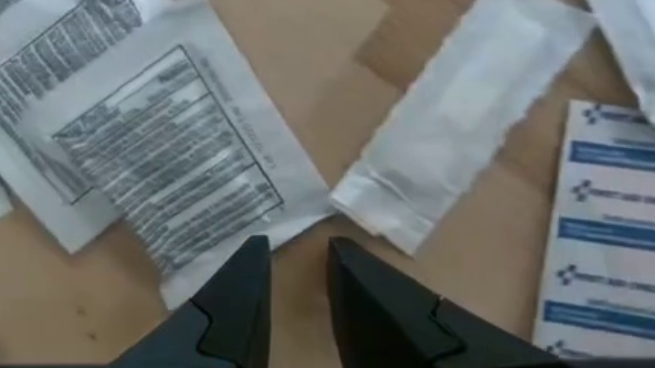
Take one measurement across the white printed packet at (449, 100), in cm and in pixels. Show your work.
Actual span ≈ 2.2 cm
Edge pixels: (418, 77), (502, 141)
Span in the image = sqrt((502 - 418)^2 + (141 - 77)^2) = 106 px
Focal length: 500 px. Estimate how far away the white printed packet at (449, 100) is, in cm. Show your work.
Depth = focal length * actual span / span in the image = 500 * 2.2 / 106 = 10.4 cm
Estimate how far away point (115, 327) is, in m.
0.12
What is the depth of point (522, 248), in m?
0.10
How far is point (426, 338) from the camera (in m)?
0.07
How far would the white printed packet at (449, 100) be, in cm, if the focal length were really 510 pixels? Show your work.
Depth = focal length * actual span / span in the image = 510 * 2.2 / 106 = 10.6 cm
